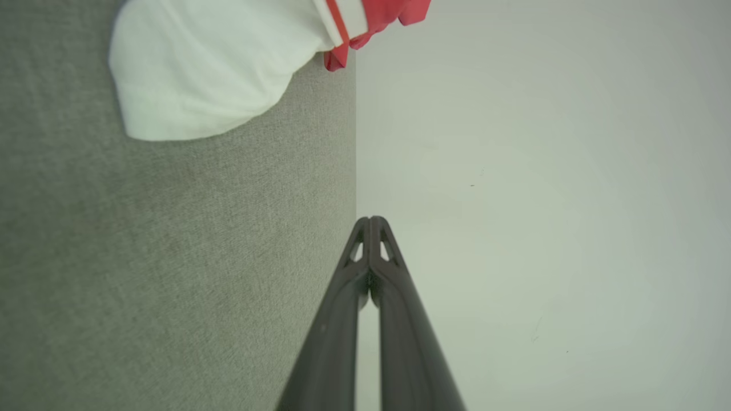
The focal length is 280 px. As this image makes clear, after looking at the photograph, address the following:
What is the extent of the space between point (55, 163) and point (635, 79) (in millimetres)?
618

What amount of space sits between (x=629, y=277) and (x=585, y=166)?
22.0 cm

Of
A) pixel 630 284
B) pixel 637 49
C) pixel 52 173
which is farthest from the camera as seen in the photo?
pixel 630 284

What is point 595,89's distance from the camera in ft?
1.341

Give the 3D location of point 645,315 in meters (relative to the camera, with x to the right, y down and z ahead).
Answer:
(0.518, 0.215, 0.484)

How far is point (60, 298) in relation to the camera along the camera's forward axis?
0.080 metres

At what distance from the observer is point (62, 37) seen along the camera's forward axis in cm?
7.0

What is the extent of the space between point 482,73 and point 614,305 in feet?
1.536

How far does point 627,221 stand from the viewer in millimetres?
441

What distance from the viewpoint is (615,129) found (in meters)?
0.415

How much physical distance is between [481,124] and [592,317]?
40.1cm

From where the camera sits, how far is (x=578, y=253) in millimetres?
461

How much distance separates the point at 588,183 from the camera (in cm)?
43.6

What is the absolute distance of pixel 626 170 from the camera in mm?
426

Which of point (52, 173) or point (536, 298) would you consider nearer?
point (52, 173)

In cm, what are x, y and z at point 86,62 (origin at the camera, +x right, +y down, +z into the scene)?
(-8.2, -4.1, 7.8)

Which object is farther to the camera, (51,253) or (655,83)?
(655,83)

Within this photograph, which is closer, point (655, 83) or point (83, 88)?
point (83, 88)

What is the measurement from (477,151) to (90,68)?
48.0 cm

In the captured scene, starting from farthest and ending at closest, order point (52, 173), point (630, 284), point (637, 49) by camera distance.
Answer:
point (630, 284) → point (637, 49) → point (52, 173)

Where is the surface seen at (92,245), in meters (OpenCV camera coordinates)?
(-0.088, 0.015, 0.087)

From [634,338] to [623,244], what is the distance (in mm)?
209

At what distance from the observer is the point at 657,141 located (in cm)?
41.4
